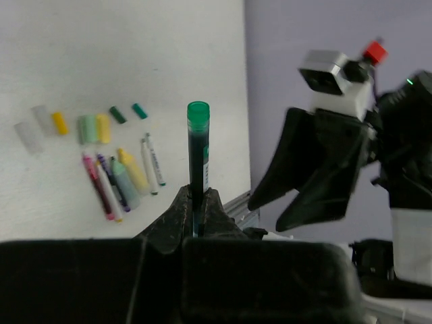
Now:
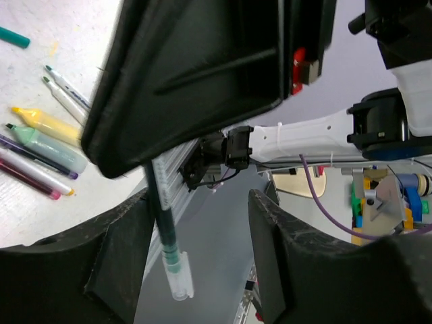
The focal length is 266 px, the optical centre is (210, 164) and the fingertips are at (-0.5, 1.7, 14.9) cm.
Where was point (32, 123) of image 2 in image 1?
[124, 162]
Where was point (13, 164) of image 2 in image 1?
[101, 181]
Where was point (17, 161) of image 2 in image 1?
[104, 181]
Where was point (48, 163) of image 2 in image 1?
[119, 191]
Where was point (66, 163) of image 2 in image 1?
[128, 198]
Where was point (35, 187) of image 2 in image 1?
[103, 203]
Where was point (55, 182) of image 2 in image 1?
[116, 207]
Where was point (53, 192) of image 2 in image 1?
[111, 213]
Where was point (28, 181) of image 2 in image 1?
[102, 197]
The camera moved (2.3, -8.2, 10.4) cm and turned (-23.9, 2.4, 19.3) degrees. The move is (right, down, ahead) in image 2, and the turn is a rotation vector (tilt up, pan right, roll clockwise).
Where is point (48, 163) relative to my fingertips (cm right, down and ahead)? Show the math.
In image 1: (119, 191)
Lens distortion: small
With the camera's turn undone = (119, 191) rotated by (23.9, -2.4, -19.3) degrees = (100, 111)
Disparity in x = 100 − 48 = 52 px
Pixels from centre = 100 − 210 = -110 px
Depth = (focal length × move right − pixels from centre × move ahead) ÷ disparity = (266 × 2.3 − (-110) × 10.4) ÷ 52 = (611.8 − (-1144)) ÷ 52 = 1755.8 ÷ 52 = 33.8 cm
Right of the camera ≈ -21.0 cm
Down from the camera ≈ -0.2 cm
Offset = (right, down, depth) − fingertips = (-21.0, -0.2, 33.8) − (-0.5, 1.7, 14.9) = (-20.5, -1.9, 18.9) cm
Between the fingers? no
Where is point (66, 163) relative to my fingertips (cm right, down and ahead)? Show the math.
In image 1: (128, 198)
Lens distortion: small
With the camera's turn undone = (128, 198) rotated by (23.9, -2.4, -19.3) degrees = (112, 115)
Disparity in y = 115 − 163 = -48 px
Pixels from centre = 115 − 164 = -49 px
Depth = (focal length × move down − pixels from centre × move ahead) ÷ disparity = (266 × (-8.2) − (-49) × 10.4) ÷ (-48) = (-2181.2 − (-509.6)) ÷ (-48) = -1671.6 ÷ (-48) = 34.8 cm
Right of the camera ≈ -19.1 cm
Down from the camera ≈ -0.1 cm
Offset = (right, down, depth) − fingertips = (-19.1, -0.1, 34.8) − (-0.5, 1.7, 14.9) = (-18.6, -1.8, 19.9) cm
Between the fingers? no
